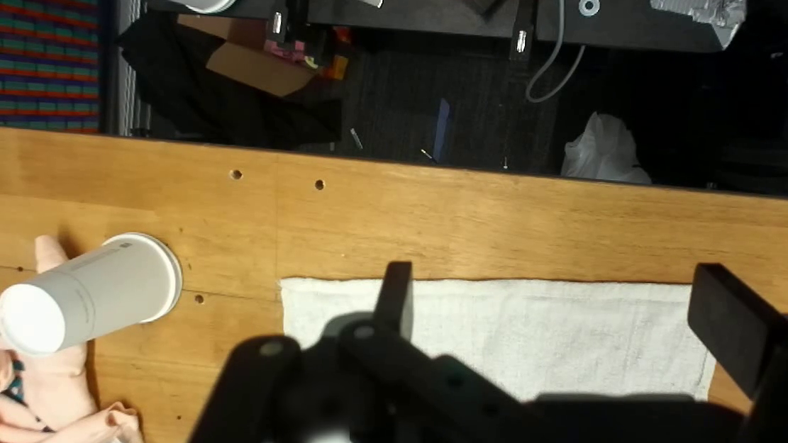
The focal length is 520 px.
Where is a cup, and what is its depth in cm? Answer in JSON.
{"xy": [108, 291], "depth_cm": 43.5}
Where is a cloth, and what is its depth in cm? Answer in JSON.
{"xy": [556, 337], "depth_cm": 46.1}
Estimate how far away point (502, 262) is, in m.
0.456
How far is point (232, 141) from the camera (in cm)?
125.8
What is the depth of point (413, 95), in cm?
132.1
